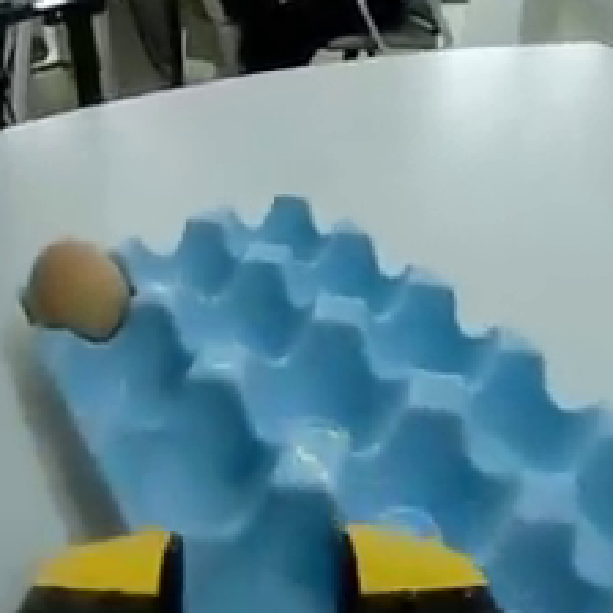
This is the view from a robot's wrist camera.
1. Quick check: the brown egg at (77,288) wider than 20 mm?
yes
